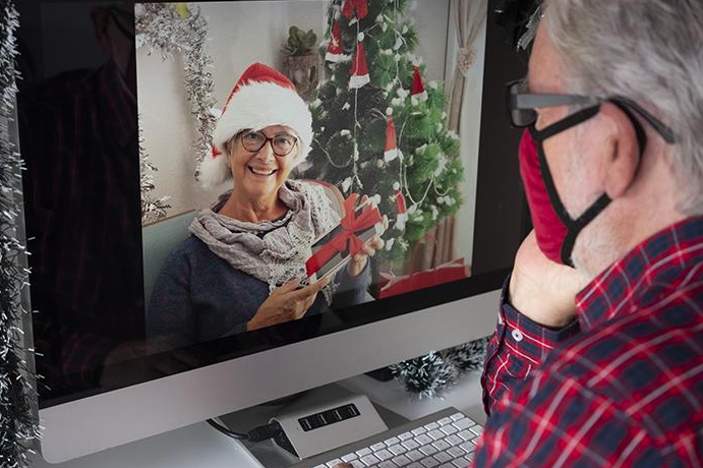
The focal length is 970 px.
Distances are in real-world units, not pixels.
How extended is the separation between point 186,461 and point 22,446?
0.74 feet

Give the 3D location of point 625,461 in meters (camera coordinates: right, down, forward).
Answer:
(0.18, 0.15, 0.62)

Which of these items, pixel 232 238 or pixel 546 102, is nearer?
pixel 546 102

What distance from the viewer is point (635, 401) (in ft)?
2.04

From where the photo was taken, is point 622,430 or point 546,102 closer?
point 622,430

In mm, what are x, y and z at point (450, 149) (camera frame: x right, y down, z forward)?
(131, -113, 1284)

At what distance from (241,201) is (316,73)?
17cm

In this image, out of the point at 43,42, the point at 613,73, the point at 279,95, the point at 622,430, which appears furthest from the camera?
the point at 279,95

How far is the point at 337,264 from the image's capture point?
1211 mm

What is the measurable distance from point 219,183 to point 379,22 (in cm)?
28

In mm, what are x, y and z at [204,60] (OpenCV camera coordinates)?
(-155, -184, 1024)

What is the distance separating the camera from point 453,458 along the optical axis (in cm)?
116

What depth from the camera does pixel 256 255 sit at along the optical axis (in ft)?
3.70

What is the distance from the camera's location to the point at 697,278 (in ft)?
2.27

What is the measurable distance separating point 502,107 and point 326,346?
41 centimetres

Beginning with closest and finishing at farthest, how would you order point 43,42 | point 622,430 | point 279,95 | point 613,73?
1. point 622,430
2. point 613,73
3. point 43,42
4. point 279,95

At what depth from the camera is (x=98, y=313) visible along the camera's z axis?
102 centimetres

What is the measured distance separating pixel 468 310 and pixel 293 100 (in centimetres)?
45

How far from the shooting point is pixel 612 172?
0.76 m

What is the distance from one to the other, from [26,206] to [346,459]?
47 centimetres

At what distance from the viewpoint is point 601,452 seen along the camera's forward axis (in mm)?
624

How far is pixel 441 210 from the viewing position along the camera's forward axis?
51.3 inches

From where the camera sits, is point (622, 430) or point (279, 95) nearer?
point (622, 430)
